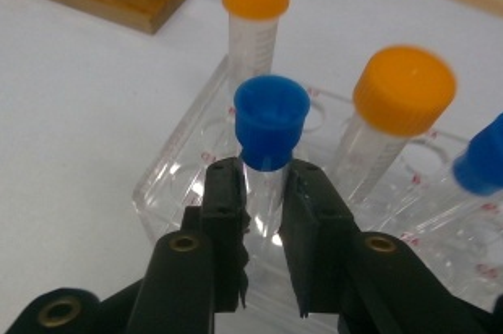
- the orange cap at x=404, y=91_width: 1.9 centimeters
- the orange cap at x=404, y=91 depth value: 8.0 centimeters
